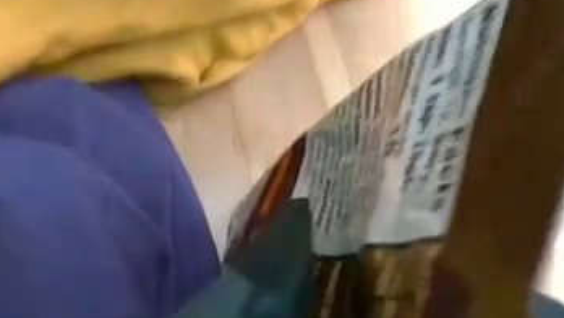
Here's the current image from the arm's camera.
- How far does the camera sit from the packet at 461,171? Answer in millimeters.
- That's 63 mm.
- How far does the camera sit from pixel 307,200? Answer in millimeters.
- That's 106 mm.
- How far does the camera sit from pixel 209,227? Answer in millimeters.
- That's 166 mm.
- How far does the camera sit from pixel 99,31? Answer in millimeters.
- That's 138 mm.
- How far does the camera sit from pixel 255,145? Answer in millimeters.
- That's 181 mm.
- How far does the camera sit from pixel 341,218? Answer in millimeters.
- That's 88 mm.
